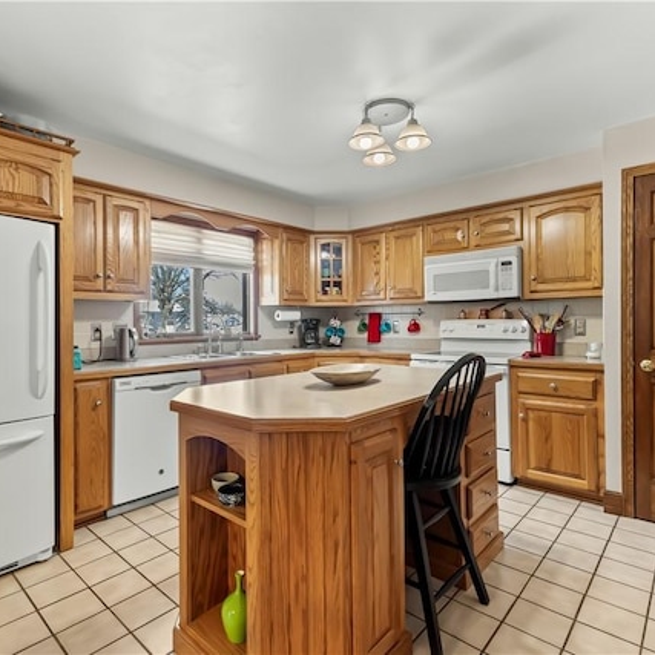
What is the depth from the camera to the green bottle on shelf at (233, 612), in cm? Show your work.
Edges: (237, 570), (237, 645)
True size parallel to the image plane: about 25.4 cm
Apparent size = 645 - 570 = 75 px
Focal length: about 450 px
Distance from the camera = focal length * true size / apparent size = 450 * 25.4 / 75 = 152.4 cm
